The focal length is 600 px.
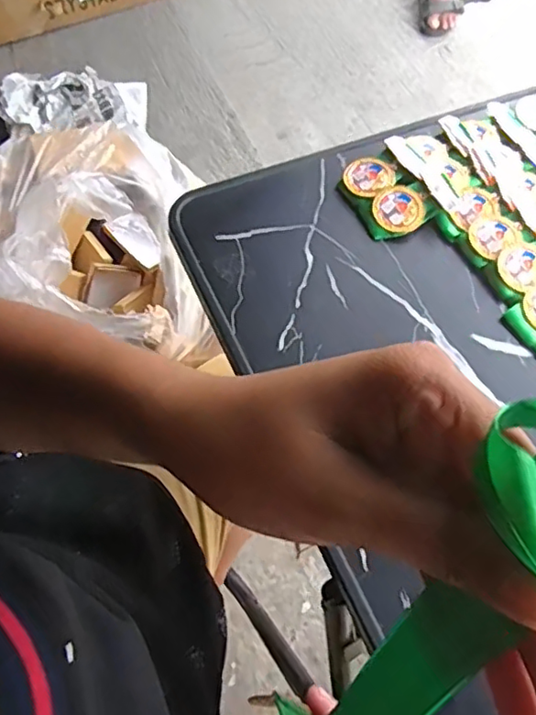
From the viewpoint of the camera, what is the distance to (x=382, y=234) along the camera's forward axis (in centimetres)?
44.2

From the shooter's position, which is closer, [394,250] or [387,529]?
[387,529]

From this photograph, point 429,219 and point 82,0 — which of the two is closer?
point 429,219

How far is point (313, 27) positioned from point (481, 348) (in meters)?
1.484

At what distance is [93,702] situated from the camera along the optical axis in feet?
0.862

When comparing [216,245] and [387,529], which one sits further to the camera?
[216,245]

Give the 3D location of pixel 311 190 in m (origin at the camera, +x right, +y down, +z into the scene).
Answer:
(0.034, -0.129, 0.456)

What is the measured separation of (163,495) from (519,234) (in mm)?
329

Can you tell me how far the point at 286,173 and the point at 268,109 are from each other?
1.079 metres

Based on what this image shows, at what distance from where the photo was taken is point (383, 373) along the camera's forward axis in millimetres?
165

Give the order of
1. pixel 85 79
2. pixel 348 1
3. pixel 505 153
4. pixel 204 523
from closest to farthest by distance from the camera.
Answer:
pixel 505 153
pixel 204 523
pixel 85 79
pixel 348 1

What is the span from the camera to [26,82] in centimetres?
106.8

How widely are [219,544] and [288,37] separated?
4.660 ft

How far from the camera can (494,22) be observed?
5.625 ft

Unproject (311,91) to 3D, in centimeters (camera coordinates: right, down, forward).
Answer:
(11.0, -68.0, 149.7)

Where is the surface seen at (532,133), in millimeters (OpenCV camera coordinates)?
(221, -188, 500)

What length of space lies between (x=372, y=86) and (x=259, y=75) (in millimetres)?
294

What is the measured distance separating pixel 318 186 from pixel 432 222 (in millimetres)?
90

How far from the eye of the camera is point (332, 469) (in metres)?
0.165

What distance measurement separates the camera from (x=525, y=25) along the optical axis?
174.8 cm

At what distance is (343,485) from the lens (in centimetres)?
16.4

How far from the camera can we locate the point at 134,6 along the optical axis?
119.9cm

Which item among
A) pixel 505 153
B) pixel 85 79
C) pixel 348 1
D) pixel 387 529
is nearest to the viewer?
pixel 387 529
